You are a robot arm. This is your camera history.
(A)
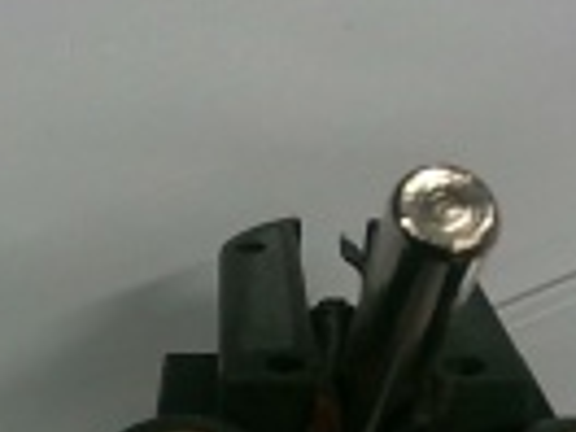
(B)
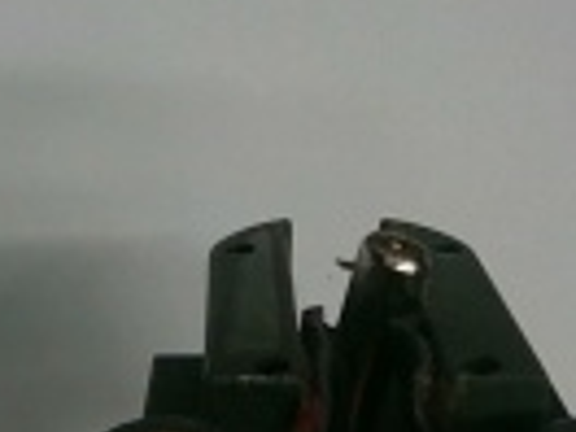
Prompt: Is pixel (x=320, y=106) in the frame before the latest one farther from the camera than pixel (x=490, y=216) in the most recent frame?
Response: No

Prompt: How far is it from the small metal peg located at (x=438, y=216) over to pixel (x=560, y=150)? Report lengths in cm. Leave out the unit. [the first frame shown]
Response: 7.7

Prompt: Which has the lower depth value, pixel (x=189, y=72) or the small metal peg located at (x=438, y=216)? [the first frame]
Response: small metal peg located at (x=438, y=216)

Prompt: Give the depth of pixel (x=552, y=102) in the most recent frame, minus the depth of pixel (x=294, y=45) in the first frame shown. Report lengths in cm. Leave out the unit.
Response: 6.4

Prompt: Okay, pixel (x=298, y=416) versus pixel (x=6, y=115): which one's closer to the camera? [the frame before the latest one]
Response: pixel (x=298, y=416)

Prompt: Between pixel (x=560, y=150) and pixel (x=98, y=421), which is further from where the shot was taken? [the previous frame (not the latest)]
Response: pixel (x=560, y=150)

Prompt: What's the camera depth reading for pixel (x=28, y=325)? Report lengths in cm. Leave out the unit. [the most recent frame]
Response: 12.7

